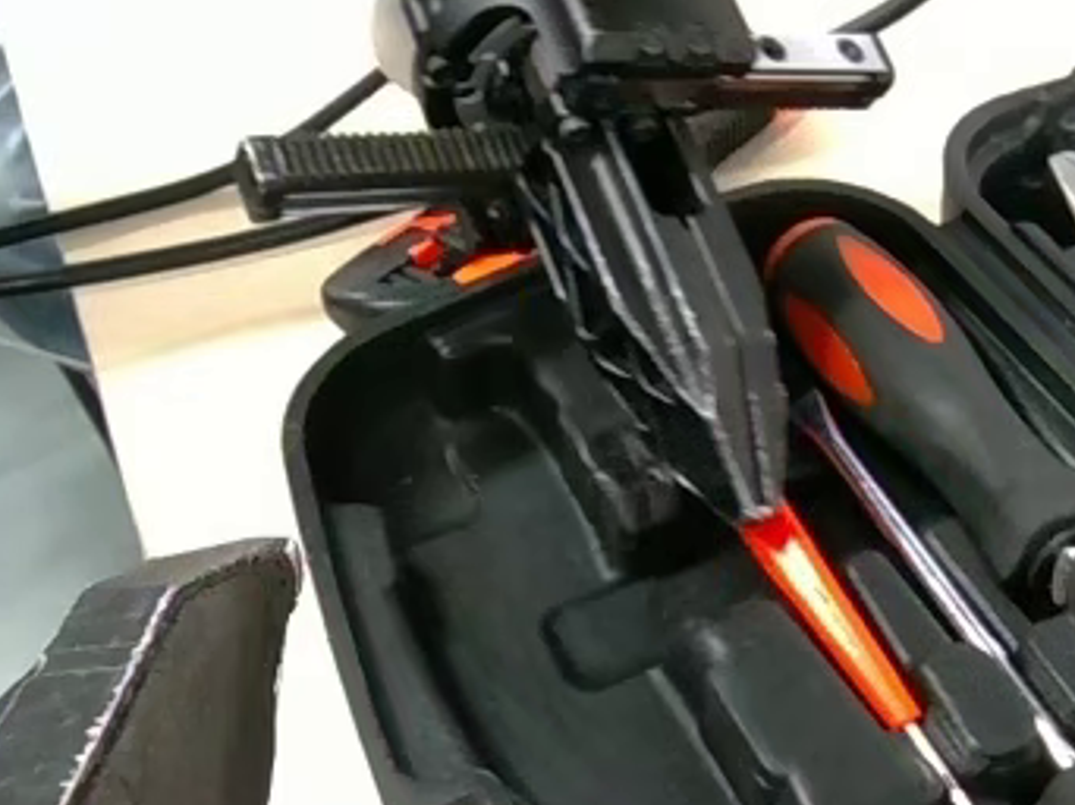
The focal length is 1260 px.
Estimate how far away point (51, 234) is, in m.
0.316
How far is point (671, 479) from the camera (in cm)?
23.0
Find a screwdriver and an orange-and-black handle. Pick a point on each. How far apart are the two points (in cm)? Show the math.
Screwdriver: at (784, 548), depth ≈ 21.4 cm
Orange-and-black handle: at (881, 344), depth ≈ 23.5 cm
Difference in the image plane ≈ 4.4 cm
Depth difference = 23.5 - 21.4 = 2.1 cm
Distance = √(difference in the image plane² + depth difference²) = √(4.4² + 2.1²) = 4.9 cm
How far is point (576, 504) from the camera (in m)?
0.244
